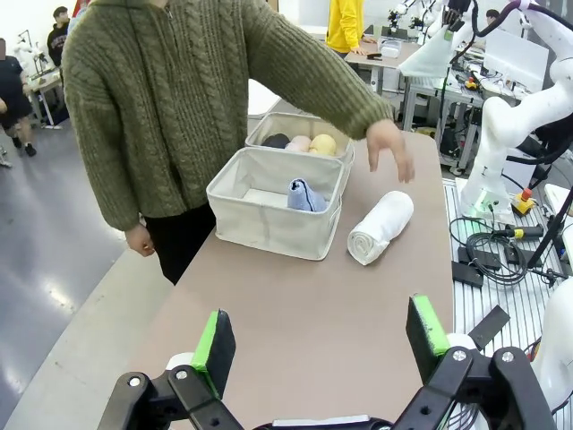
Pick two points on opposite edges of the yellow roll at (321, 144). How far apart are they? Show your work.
Real size ≈ 7.5 cm
Edges: (312, 143), (336, 146)
Size in pixels = √((336 − 312)² + (146 − 143)²) = 24 px
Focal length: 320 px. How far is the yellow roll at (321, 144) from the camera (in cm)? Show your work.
Distance from the camera = focal length × real size ÷ size in pixels = 320 × 7.5 ÷ 24 = 100.0 cm
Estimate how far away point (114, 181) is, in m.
0.65
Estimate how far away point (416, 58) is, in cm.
95.0
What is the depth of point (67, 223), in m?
2.21
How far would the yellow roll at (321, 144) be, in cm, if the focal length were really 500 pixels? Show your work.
Distance from the camera = focal length × real size ÷ size in pixels = 500 × 7.5 ÷ 24 = 156.2 cm
